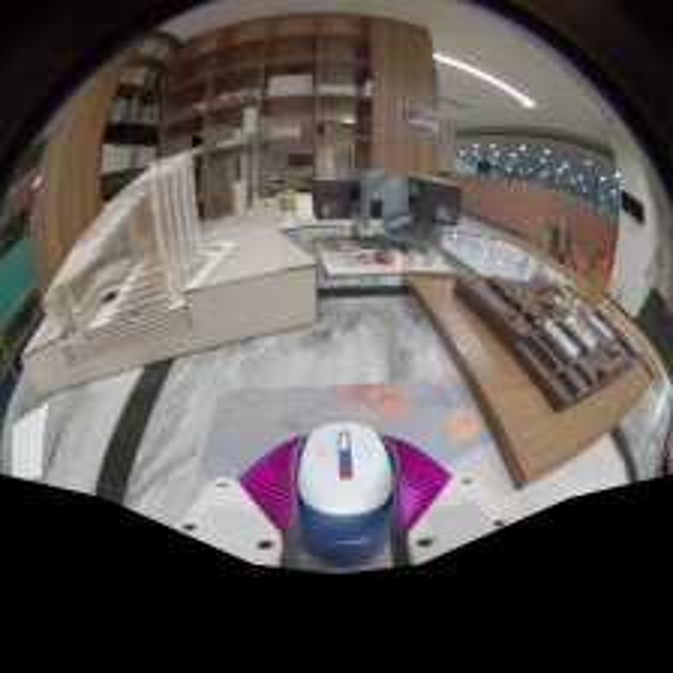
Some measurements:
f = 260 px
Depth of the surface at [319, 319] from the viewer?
approximately 14.9 in

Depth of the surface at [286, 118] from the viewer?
approximately 92.6 in

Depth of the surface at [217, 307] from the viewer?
approximately 11.6 in

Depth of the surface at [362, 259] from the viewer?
approximately 21.8 in

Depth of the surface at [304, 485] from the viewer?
approximately 4.2 in

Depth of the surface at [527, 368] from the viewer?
approximately 10.4 in

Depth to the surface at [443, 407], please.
approximately 9.5 in

